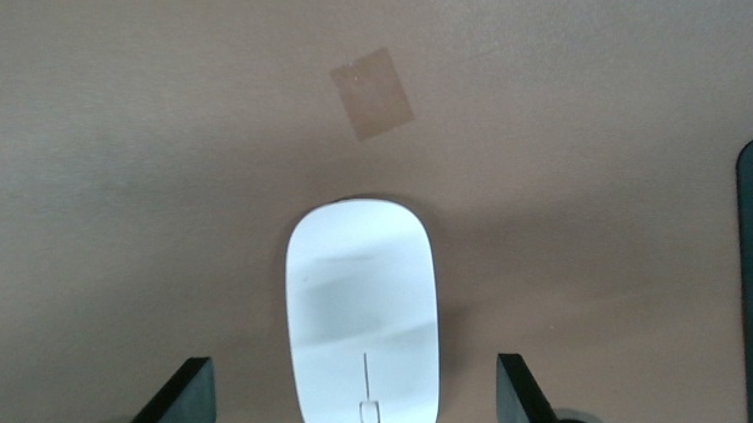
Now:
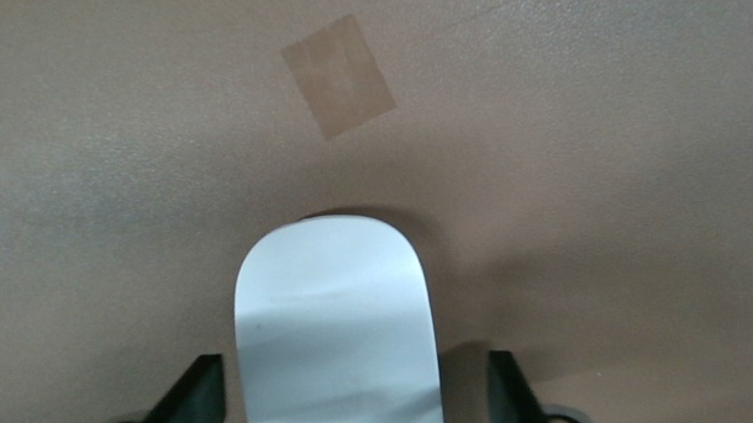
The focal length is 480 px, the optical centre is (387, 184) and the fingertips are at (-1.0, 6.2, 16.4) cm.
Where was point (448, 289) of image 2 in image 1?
[447, 256]
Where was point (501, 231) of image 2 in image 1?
[487, 216]
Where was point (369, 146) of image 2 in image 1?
[392, 148]
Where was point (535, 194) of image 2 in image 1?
[513, 190]
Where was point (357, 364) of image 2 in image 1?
[377, 307]
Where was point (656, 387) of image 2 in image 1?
[593, 332]
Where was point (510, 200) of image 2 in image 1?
[495, 194]
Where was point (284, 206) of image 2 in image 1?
[323, 191]
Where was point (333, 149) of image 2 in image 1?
[364, 149]
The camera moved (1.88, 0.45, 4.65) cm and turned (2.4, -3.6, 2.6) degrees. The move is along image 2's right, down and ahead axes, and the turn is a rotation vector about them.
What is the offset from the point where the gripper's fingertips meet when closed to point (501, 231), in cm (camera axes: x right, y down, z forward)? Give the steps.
Match in image 1: (487, 216)
Lens distortion: small
Corrected for the turn = (487, 216) rotated by (-2.4, 3.6, -2.6) degrees = (521, 232)
Disparity in x = 521 - 501 = 20 px
Pixels from centre = 521 - 387 = 134 px
Depth = (focal length × move right - pixels from centre × move ahead) / disparity = (480 × 1.88 - 134 × 4.65) / 20 = (902.4 - 623.1) / 20 = 279.3 / 20 = 14.0 cm
Right of the camera = (x - centre x) × depth / focal length = (501 - 387) × 14.0 / 480 = 3.3 cm
Down from the camera = (y - centre y) × depth / focal length = (231 - 184) × 14.0 / 480 = 1.4 cm
Offset = (right, down, depth) - fingertips = (3.3, 1.4, 14.0) - (-1.0, 6.2, 16.4) = (4.3, -4.8, -2.4) cm
Would closing now pinch that exact spot? no
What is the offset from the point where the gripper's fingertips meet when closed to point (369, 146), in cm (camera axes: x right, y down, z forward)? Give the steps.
Match in image 1: (392, 148)
Lens distortion: small
Corrected for the turn = (392, 148) rotated by (-2.4, 3.6, -2.6) degrees = (421, 167)
Disparity in x = 421 - 369 = 52 px
Pixels from centre = 421 - 387 = 34 px
Depth = (focal length × move right - pixels from centre × move ahead) / disparity = (480 × 1.88 - 34 × 4.65) / 52 = (902.4 - 158.1) / 52 = 744.3 / 52 = 14.3 cm
Right of the camera = (x - centre x) × depth / focal length = (369 - 387) × 14.3 / 480 = -0.5 cm
Down from the camera = (y - centre y) × depth / focal length = (146 - 184) × 14.3 / 480 = -1.1 cm
Offset = (right, down, depth) - fingertips = (-0.5, -1.1, 14.3) - (-1.0, 6.2, 16.4) = (0.5, -7.3, -2.1) cm
Would closing now pinch that exact spot? no
